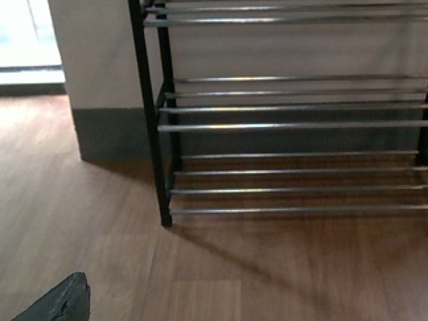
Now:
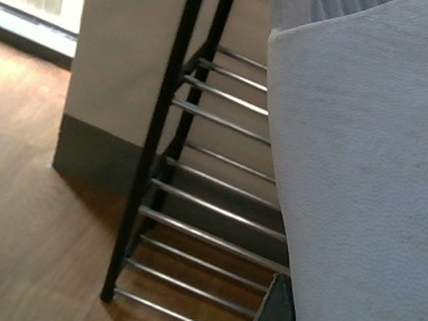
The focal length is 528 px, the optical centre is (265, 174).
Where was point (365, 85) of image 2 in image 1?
out of view
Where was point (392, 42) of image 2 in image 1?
out of view
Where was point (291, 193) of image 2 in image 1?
moved
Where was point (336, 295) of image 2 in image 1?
moved
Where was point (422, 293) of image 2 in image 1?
out of view
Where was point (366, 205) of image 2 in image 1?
out of view
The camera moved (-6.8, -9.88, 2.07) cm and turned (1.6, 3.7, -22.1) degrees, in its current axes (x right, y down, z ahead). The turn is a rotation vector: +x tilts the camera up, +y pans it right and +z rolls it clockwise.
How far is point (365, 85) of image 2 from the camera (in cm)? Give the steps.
Same point in image 1: out of view, so can't triangulate
Estimated depth ≈ 8.5 cm
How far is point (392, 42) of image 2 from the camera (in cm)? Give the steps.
Same point in image 1: out of view, so can't triangulate
Estimated depth ≈ 8.8 cm
